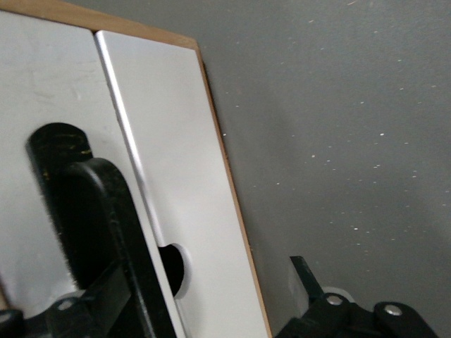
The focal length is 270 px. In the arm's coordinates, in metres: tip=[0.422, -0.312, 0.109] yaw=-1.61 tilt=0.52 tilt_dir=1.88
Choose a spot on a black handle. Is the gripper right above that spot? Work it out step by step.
Black handle: pixel (78, 204)
Spot straight below the gripper: (275, 206)
Error right in the picture ≈ -0.045 m
Error up in the picture ≈ 0.054 m
Picture right, in the arm's axes = (cos(yaw), sin(yaw)) = (cos(-1.61), sin(-1.61)) = (-0.039, -0.999)
Picture up, in the arm's axes = (-sin(yaw), cos(yaw)) = (0.999, -0.039)
Move = error right * picture right + error up * picture up = -0.045 * (-0.039, -0.999) + 0.054 * (0.999, -0.039) = (0.056, 0.043) m
Goal = tip + move = (0.422, -0.312) + (0.056, 0.043) = (0.478, -0.269) m
Distance to move = sqrt(0.056^2 + 0.043^2) = 0.071 m
Lined up (within 0.02 m)? 0.071 >= 0.02, so no
